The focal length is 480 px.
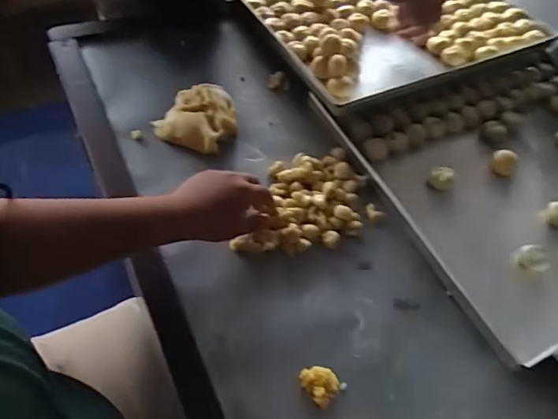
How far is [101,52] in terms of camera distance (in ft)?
2.636

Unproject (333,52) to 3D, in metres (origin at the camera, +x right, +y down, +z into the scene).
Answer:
(0.090, -0.257, 0.787)

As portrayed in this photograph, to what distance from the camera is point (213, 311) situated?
56.7 cm

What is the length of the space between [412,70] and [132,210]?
54.6 centimetres

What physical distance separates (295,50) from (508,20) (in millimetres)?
422

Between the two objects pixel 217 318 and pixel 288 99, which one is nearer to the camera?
pixel 217 318

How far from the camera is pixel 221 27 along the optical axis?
88.3cm

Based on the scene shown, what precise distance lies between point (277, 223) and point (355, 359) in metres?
0.199

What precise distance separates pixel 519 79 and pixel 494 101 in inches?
3.97

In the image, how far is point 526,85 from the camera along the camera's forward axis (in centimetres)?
86.1

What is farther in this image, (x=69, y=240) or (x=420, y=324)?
(x=420, y=324)

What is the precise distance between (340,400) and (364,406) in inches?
1.09

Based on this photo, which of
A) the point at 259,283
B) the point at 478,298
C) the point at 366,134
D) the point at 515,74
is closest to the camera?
the point at 259,283

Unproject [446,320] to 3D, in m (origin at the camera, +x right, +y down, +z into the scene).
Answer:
(0.213, 0.142, 0.613)

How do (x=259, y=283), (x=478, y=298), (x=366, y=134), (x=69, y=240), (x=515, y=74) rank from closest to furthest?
(x=69, y=240), (x=259, y=283), (x=478, y=298), (x=366, y=134), (x=515, y=74)

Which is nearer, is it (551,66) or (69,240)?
(69,240)

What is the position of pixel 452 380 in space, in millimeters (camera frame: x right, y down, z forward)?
(205, 202, 568)

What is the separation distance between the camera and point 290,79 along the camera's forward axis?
80.5 centimetres

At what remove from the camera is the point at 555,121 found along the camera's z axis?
833 millimetres

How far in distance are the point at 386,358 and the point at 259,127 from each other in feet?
1.321

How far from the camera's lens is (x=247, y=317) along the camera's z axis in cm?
57.3

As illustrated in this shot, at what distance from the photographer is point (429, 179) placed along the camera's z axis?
720 millimetres

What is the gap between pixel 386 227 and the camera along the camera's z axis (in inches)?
26.19
